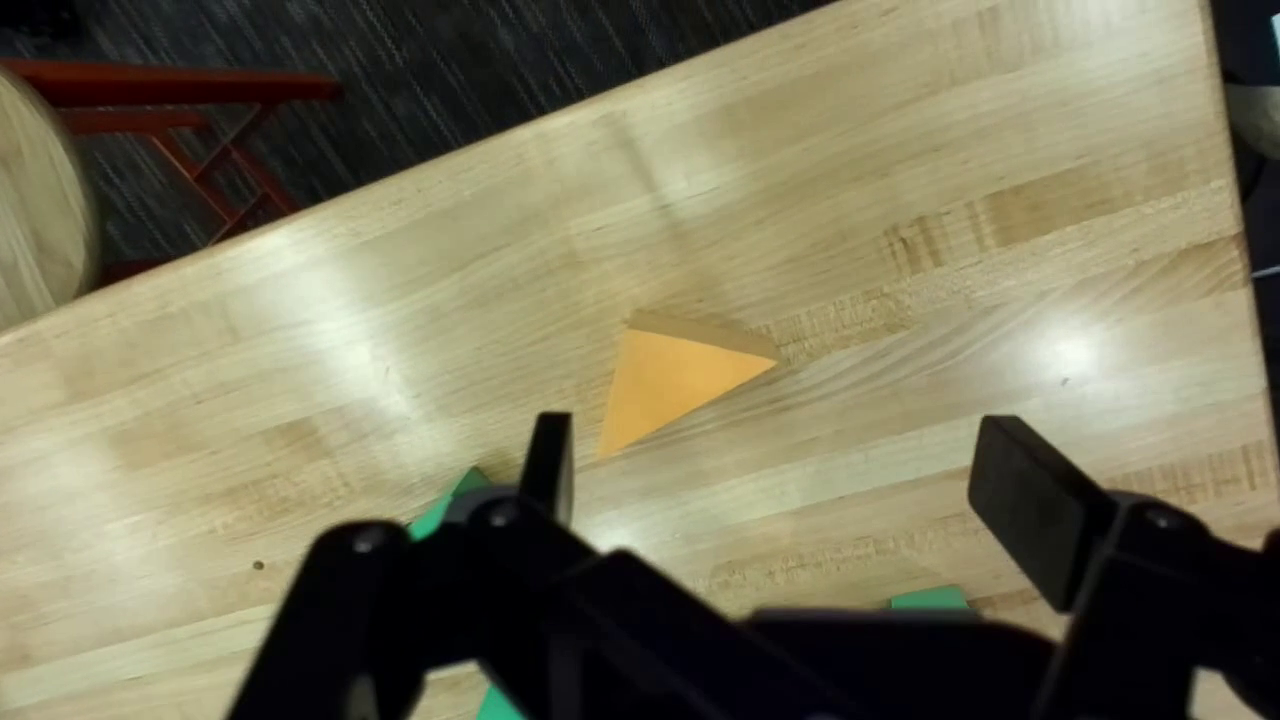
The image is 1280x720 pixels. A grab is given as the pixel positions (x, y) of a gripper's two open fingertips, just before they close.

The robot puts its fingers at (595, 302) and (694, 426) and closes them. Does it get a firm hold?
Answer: Yes

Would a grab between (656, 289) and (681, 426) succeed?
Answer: Yes

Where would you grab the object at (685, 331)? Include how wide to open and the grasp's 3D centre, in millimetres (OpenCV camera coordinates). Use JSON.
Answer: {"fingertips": [[630, 290], [703, 409]], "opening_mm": 72, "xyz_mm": [14, -5, 373]}

